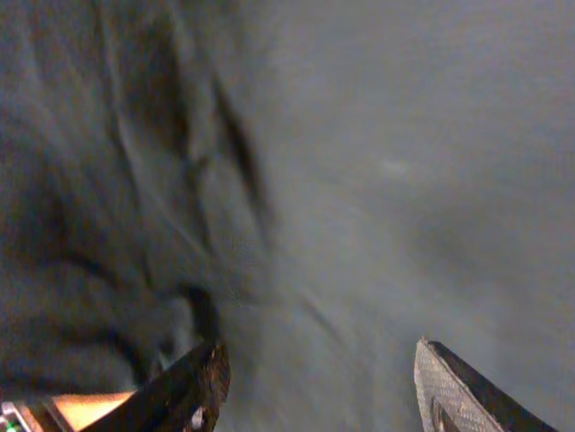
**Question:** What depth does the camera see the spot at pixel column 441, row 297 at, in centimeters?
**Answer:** 13.5

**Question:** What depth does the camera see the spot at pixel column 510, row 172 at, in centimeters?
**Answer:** 11.4

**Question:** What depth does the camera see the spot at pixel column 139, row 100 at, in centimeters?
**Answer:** 23.3

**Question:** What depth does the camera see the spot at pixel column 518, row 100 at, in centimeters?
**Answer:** 11.0

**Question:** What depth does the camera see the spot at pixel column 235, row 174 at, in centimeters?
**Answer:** 19.1

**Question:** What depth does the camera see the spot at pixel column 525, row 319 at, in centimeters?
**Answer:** 11.8

